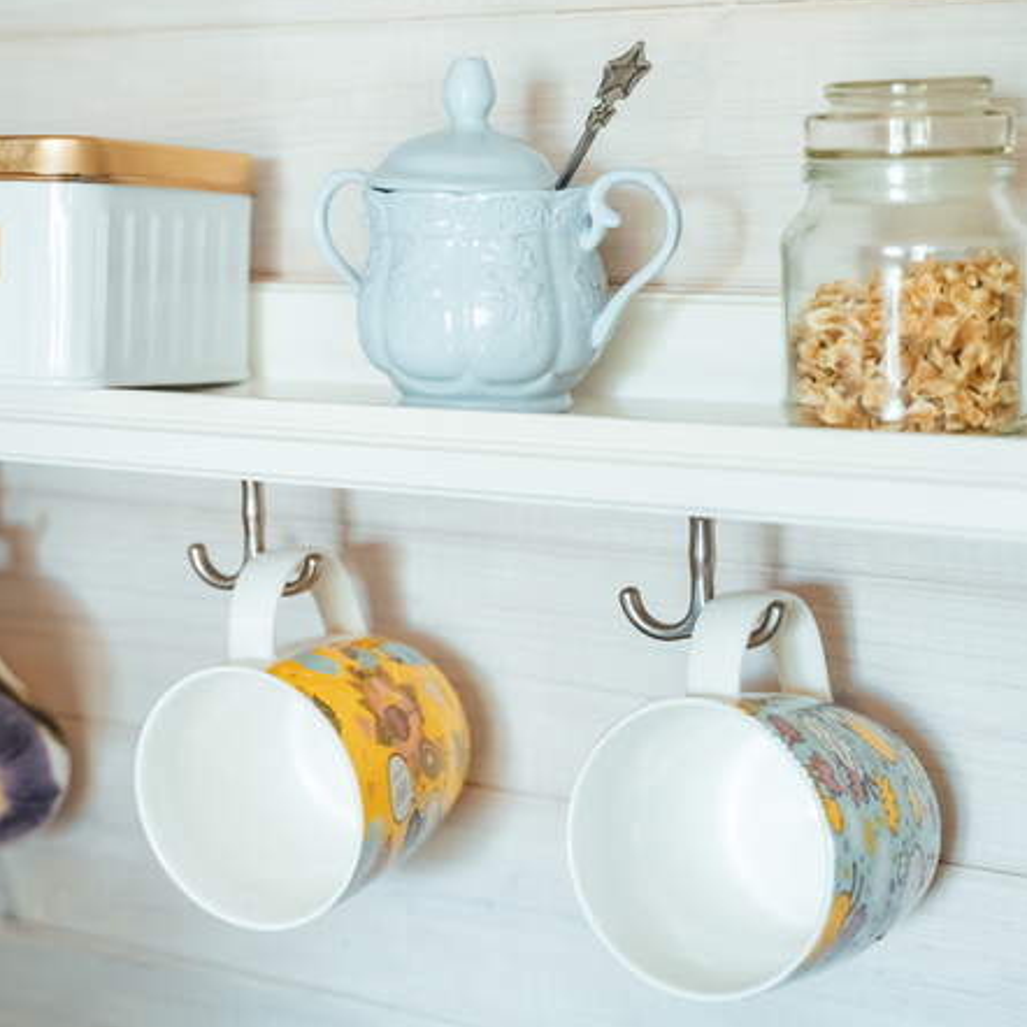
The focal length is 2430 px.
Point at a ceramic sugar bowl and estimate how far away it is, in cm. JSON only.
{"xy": [486, 261], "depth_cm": 84.2}
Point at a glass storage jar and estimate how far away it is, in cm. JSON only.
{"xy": [909, 263], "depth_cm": 80.4}
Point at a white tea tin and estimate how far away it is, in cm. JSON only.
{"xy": [40, 259], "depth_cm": 90.1}
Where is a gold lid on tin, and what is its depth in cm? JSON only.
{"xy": [40, 161], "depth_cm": 89.8}
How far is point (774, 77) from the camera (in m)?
0.90
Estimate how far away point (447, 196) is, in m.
0.84
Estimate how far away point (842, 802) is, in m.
0.82
